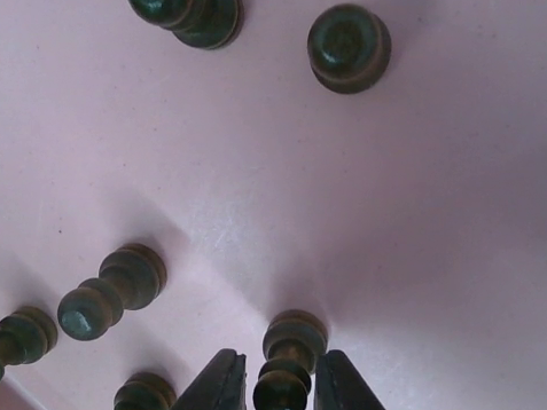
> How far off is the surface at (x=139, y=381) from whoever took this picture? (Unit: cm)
12.1 centimeters
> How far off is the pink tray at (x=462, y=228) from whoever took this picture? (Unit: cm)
9.5 centimeters
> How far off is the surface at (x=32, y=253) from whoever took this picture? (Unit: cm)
12.3 centimeters
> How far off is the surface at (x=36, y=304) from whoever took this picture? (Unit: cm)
12.7 centimeters
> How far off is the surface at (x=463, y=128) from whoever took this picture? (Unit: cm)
9.1 centimeters
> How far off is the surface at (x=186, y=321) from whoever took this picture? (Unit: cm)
11.7 centimeters
